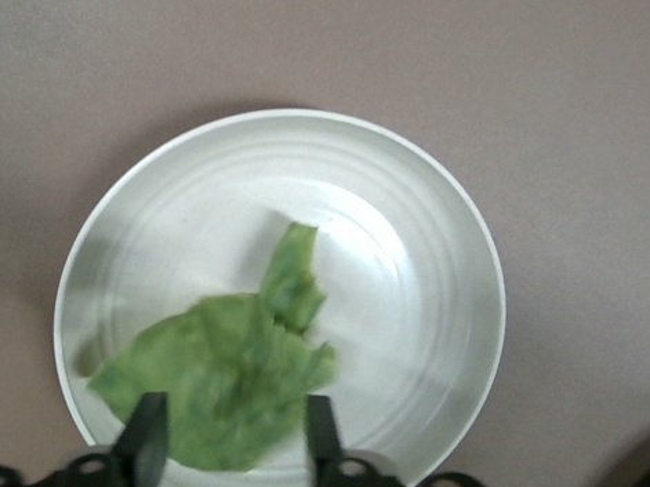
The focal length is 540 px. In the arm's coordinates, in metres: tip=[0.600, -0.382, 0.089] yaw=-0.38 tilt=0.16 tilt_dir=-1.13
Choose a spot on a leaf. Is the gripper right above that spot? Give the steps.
Leaf: at (217, 377)
Where the gripper would land: (226, 356)
Offset right in the picture ≈ -0.004 m
Offset up in the picture ≈ -0.008 m
Picture right, in the arm's axes = (cos(yaw), sin(yaw)) = (cos(-0.38), sin(-0.38)) = (0.929, -0.371)
Picture up, in the arm's axes = (-sin(yaw), cos(yaw)) = (0.371, 0.929)
Move = offset right · picture right + offset up · picture up = -0.004 · (0.929, -0.371) + (-0.008) · (0.371, 0.929) = (-0.007, -0.006) m
Target = tip + move = (0.600, -0.382) + (-0.007, -0.006) = (0.593, -0.388) m
Length of the move = √((-0.007)² + (-0.006)²) = 0.009 m
Lined up (within 0.02 m)? 0.009 < 0.02, so yes
